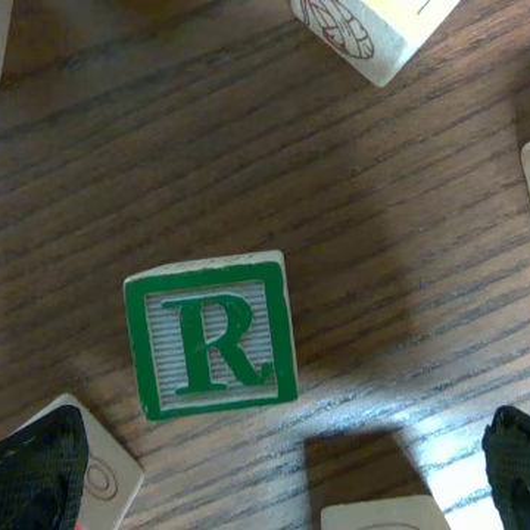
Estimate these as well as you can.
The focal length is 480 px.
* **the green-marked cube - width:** 3 cm
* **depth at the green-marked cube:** 9 cm
